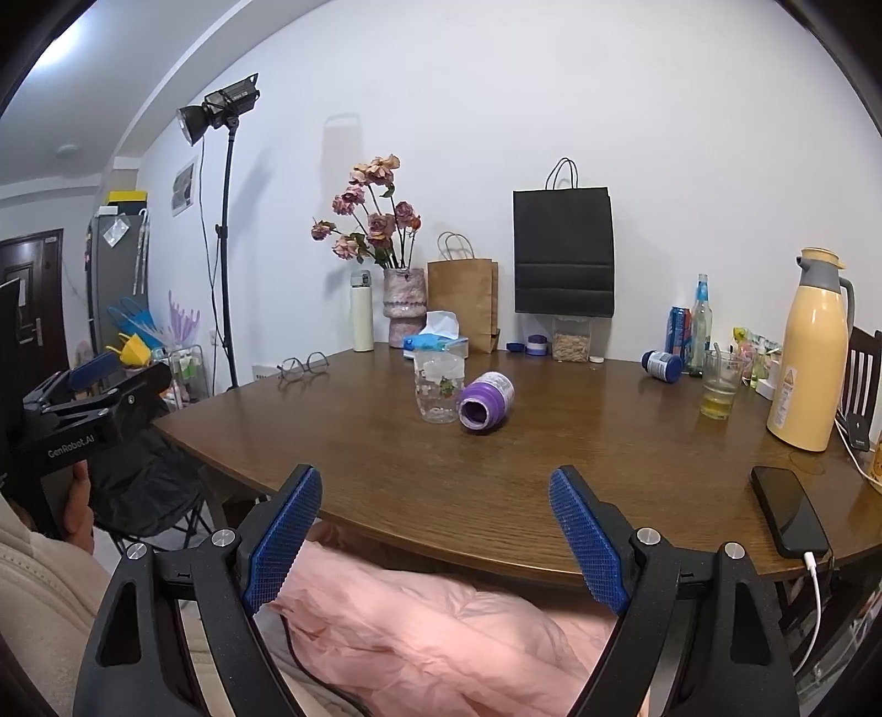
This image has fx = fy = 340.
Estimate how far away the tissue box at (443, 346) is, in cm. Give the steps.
Real size ≈ 16.2 cm
Edge pixels: (402, 346), (467, 346)
Size in pixels = 467 − 402 = 65 px
Distance from the camera = focal length × real size / size in pixels = 340 × 16.2 / 65 = 84.7 cm
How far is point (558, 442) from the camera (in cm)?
40.5
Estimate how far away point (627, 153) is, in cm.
69.1
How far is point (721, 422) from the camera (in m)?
0.412
